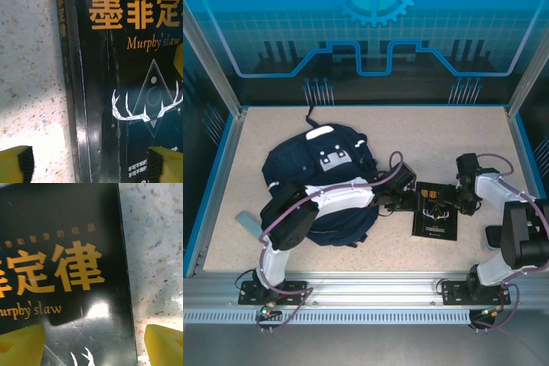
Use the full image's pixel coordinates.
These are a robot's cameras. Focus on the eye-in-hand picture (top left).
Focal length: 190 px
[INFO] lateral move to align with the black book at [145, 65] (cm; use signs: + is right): +4.5
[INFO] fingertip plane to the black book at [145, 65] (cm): 7.6
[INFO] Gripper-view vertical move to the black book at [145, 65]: up
